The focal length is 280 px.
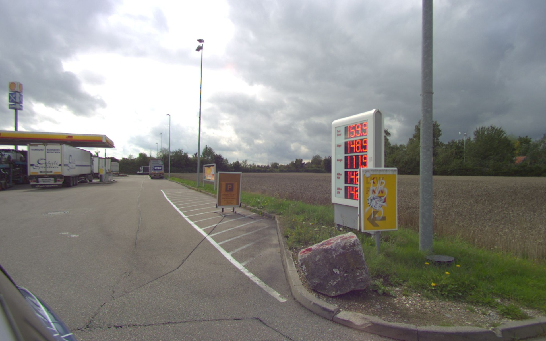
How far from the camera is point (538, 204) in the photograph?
821 centimetres

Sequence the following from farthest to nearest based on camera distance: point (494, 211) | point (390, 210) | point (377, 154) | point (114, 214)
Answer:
point (114, 214)
point (494, 211)
point (377, 154)
point (390, 210)

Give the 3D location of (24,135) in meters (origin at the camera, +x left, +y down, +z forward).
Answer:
(26.87, -3.69, 31.20)

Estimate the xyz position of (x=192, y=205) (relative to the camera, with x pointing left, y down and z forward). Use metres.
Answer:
(3.51, 1.59, 12.98)

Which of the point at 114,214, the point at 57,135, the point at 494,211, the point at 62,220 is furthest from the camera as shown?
the point at 57,135

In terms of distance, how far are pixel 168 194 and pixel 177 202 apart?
584cm

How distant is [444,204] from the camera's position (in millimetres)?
8519

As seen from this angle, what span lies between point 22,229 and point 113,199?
842 centimetres

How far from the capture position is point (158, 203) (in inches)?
536

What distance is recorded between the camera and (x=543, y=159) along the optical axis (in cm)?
4639

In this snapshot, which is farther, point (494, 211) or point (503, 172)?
point (503, 172)

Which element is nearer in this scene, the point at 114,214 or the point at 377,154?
the point at 377,154

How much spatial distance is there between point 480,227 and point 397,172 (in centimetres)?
319

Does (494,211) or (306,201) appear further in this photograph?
(306,201)

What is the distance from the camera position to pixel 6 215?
9.86 m

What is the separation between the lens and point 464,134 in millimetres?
60606

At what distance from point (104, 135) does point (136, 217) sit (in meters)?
30.1

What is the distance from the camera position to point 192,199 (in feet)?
52.1

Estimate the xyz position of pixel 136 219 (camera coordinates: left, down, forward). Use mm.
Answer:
(4168, 1520, 8915)

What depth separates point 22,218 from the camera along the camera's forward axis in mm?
9138

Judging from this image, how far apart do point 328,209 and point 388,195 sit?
441cm

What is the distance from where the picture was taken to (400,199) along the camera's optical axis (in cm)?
454

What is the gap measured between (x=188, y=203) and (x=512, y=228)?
11.8 m
